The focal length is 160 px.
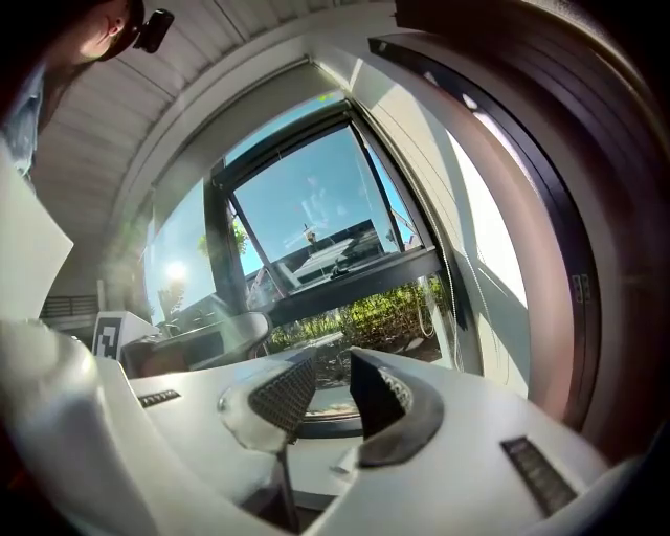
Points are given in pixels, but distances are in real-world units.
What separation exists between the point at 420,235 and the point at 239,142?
3.592 ft

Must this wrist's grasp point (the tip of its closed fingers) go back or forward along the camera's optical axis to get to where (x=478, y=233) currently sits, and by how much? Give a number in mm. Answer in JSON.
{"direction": "forward", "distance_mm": 195}

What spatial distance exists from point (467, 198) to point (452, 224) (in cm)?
11.6

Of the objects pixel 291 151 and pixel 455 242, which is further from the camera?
pixel 291 151

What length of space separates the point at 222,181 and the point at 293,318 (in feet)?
2.87

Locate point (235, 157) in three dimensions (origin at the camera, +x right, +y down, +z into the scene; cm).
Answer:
(-56.4, -61.7, 69.3)

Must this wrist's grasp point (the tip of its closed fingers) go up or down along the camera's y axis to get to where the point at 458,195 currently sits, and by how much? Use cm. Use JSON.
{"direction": "up", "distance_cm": 23.7}

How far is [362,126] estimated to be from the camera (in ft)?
1.86

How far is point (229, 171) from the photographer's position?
71.7 cm

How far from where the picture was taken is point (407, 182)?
1.661 feet

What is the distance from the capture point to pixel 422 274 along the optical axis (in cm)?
51.2

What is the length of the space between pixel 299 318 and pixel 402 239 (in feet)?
2.18

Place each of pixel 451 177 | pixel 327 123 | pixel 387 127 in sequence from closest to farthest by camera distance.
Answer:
pixel 451 177
pixel 387 127
pixel 327 123

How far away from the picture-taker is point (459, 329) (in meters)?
0.52

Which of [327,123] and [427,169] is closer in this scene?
[427,169]

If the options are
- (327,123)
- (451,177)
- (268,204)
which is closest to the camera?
(451,177)

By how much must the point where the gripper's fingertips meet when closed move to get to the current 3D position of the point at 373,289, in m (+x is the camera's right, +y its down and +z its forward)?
(0.139, 0.025, 0.440)

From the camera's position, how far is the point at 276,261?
101.3 centimetres

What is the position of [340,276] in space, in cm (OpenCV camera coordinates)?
(1.8, 3.5, 57.3)

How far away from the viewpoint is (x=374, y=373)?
0.07 meters

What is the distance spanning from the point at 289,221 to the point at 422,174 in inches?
29.33

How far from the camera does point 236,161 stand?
69.8 centimetres

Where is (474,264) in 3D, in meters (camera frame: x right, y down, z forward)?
(0.387, -0.008, 0.357)

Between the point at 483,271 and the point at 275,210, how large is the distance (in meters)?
1.00

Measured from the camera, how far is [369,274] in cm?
54.4

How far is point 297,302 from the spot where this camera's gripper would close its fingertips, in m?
0.51

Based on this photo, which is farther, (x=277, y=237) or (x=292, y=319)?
(x=277, y=237)
